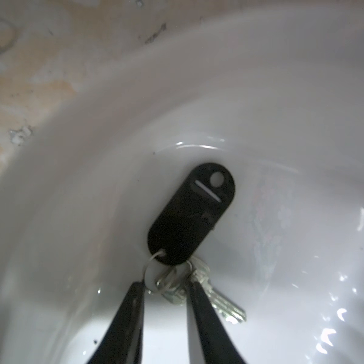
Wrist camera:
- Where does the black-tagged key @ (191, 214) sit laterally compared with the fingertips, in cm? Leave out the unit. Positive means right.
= +1.5
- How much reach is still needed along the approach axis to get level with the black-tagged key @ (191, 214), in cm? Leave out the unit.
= 1.3
